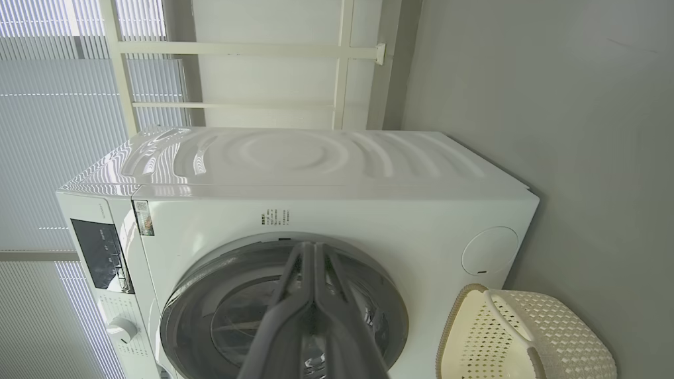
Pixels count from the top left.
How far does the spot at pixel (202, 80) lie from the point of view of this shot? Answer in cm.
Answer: 112.1 cm
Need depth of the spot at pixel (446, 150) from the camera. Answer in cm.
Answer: 71.1 cm
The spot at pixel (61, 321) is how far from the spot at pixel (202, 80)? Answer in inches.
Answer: 64.9 in
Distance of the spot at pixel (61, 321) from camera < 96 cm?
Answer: No
